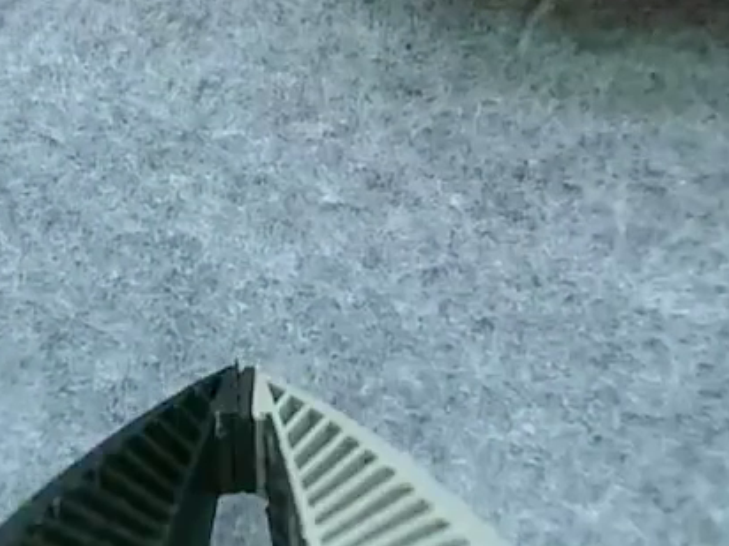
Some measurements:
Of the spot at pixel (648, 112) and the spot at pixel (245, 393), the one sitting further away is the spot at pixel (648, 112).
The spot at pixel (542, 244) lies at roughly 5.5 inches from the camera.
The spot at pixel (388, 426) appears at a camera distance of 5.3 inches.
The z-distance from the camera to the spot at pixel (239, 278) is 5.3 inches.
Taking depth into account, the spot at pixel (402, 15) and the spot at pixel (245, 393) are 2.8 inches apart.
The distance separating the spot at pixel (542, 244) and the spot at pixel (239, 278) is roughly 2.0 inches.
From the look of it, the spot at pixel (310, 207) is 5.3 inches from the camera.
